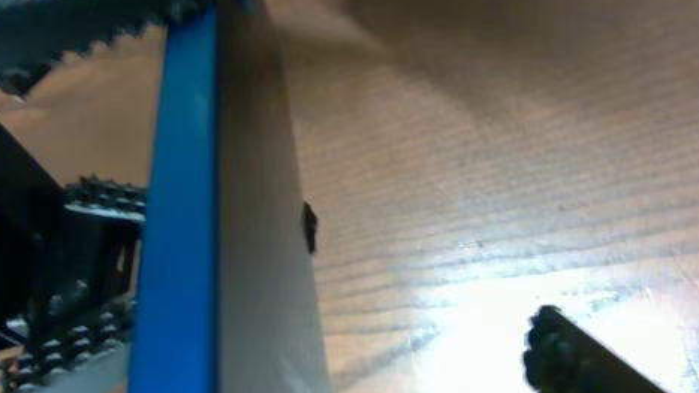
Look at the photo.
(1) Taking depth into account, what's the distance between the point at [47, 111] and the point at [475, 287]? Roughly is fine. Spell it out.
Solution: twenty-nine centimetres
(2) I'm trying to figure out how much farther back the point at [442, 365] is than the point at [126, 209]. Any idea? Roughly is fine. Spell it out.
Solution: eight centimetres
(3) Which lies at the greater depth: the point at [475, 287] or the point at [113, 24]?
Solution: the point at [475, 287]
